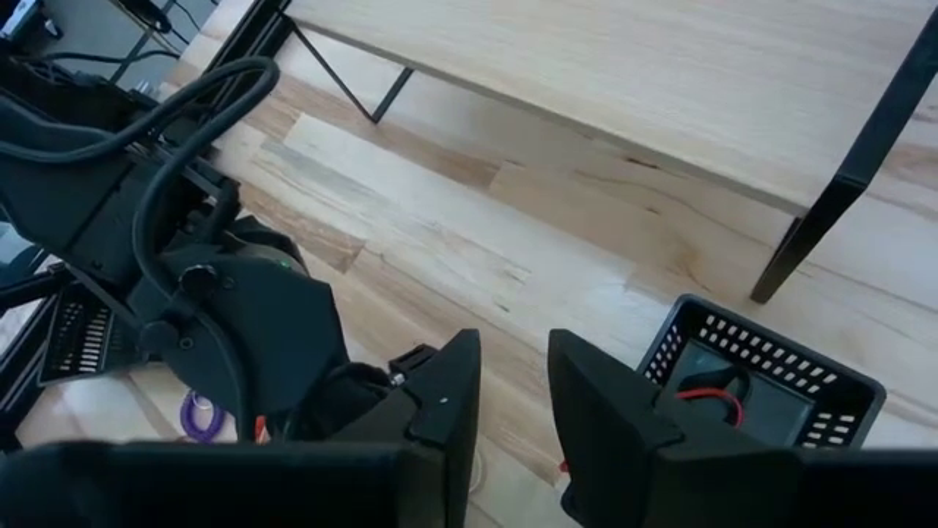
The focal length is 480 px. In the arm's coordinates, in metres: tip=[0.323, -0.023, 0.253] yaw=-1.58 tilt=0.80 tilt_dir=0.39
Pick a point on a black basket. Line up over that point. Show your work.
Black basket: pixel (812, 405)
Going straight down, the gripper lands at: (621, 415)
Offset right in the image ≈ 0.117 m
Offset up in the image ≈ 0.003 m
Image right, in the arm's axes = (cos(yaw), sin(yaw)) = (cos(-1.58), sin(-1.58)) = (-0.009, -1.000)
Image up, in the arm's axes = (-sin(yaw), cos(yaw)) = (1.000, -0.009)
Move = offset right * image right + offset up * image up = 0.117 * (-0.009, -1.000) + 0.003 * (1.000, -0.009) = (0.002, -0.117) m
Target = tip + move = (0.323, -0.023) + (0.002, -0.117) = (0.325, -0.140) m
Length of the move = sqrt(0.002^2 + (-0.117)^2) = 0.117 m
Already lined up (within 0.02 m)? 0.117 >= 0.02, so no
